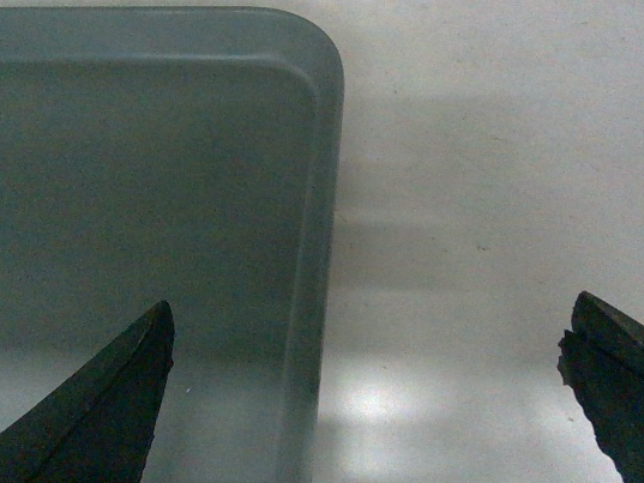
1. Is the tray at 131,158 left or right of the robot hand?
To bring the tool in line with the tray at 131,158, nudge it left.
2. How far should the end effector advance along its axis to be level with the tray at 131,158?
Ignoring sideways offset, the tray at 131,158 is ahead of the fingertips along the gripper's axis by 6.3cm.
